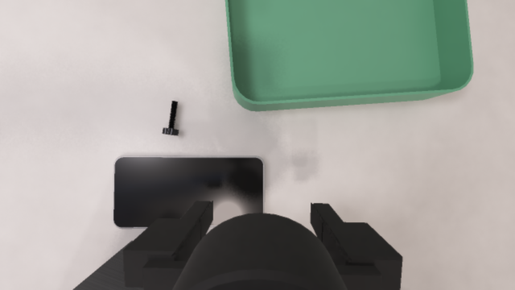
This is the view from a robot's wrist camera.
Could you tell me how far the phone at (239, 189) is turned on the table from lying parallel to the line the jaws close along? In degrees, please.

1 deg

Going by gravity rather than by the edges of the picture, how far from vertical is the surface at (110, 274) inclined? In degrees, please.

0 deg

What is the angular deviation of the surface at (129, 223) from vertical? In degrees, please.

87 deg

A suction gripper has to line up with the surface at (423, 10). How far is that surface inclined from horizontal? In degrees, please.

0 deg

